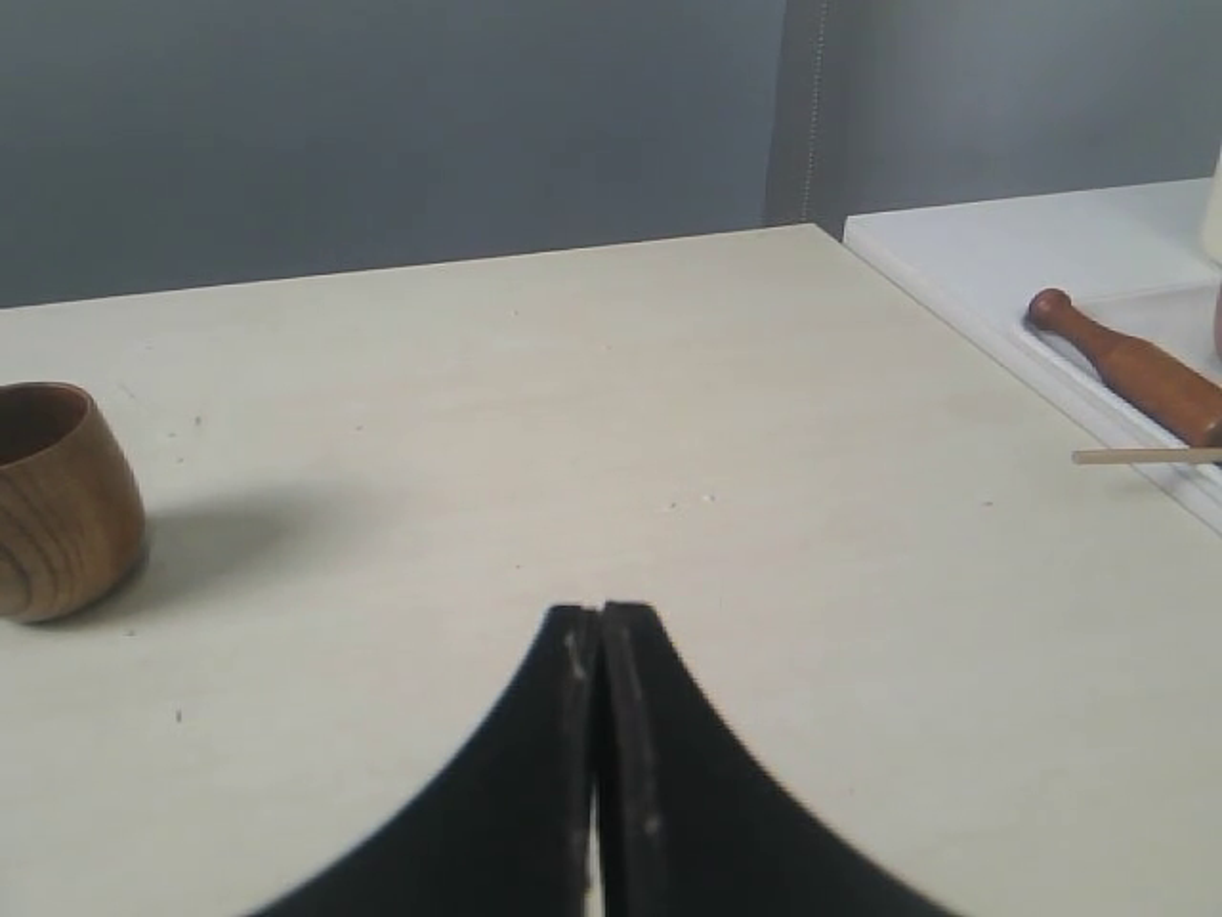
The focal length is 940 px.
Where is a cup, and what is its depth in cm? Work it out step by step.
Pixel: (62, 501)
Edge pixels: (73, 386), (73, 612)
Span in pixels = 612 − 386 = 226 px
Physical span ≈ 8.8 cm
Depth = focal length × physical span / span in pixels = 940 × 8.8 / 226 = 36.6 cm
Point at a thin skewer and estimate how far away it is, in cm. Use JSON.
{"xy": [1146, 457], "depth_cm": 42.7}
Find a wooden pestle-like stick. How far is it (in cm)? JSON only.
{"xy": [1131, 369], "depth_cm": 46.9}
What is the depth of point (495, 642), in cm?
36.1
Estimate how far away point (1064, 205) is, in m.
0.712
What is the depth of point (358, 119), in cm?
84.5
